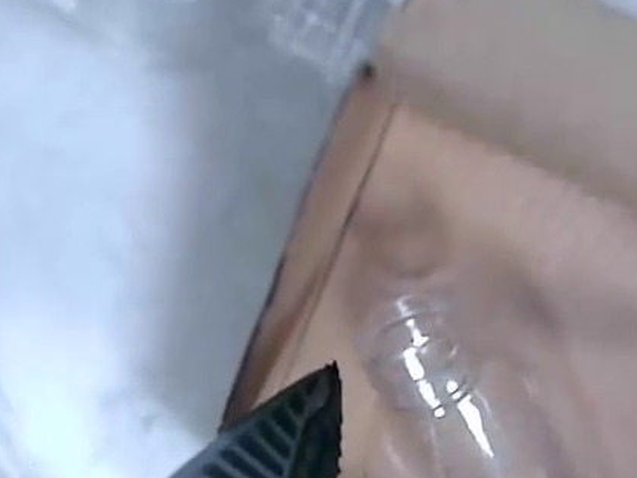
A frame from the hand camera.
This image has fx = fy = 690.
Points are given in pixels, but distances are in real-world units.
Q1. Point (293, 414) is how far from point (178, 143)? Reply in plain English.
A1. About 2.4 inches.

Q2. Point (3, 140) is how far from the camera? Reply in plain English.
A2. Somewhere near 6.0 inches.

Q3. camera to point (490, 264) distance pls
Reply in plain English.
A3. It's about 5.5 inches away.

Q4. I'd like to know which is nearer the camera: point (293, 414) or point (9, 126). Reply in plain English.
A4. It looks like point (293, 414) is nearer.

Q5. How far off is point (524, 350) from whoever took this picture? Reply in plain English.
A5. That's 5.9 inches.

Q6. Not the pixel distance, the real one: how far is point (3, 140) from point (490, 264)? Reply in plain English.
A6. Somewhere around 4.1 inches.

